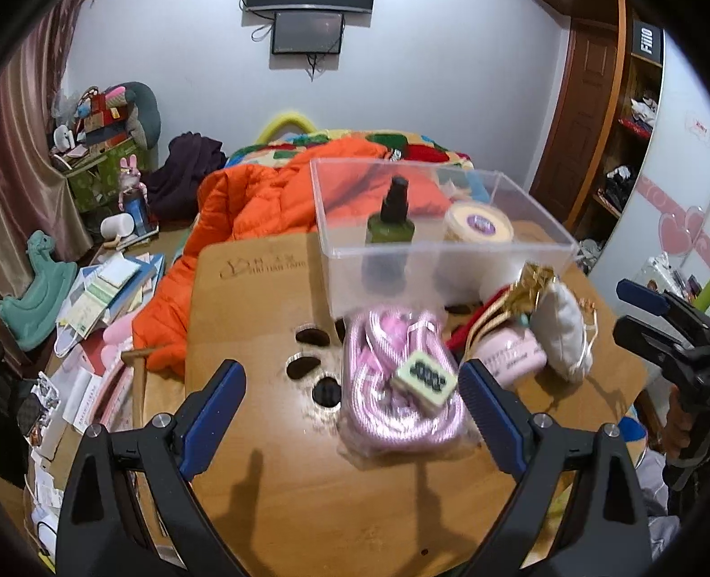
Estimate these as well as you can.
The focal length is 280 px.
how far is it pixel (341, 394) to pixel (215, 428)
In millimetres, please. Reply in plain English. The 3D distance between pixel (341, 394) and pixel (215, 428) comes to 112 millimetres.
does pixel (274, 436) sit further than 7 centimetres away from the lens yes
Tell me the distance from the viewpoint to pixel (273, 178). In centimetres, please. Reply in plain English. Along the camera's viewing axis, pixel (273, 178) is 41.1 centimetres out.
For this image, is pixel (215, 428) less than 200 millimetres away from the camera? yes
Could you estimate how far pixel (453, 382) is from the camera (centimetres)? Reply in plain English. In camera coordinates, pixel (453, 382) has a depth of 14.7 centimetres.
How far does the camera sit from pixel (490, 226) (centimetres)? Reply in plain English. From the viewpoint of this photo, pixel (490, 226) is 22.6 centimetres away.
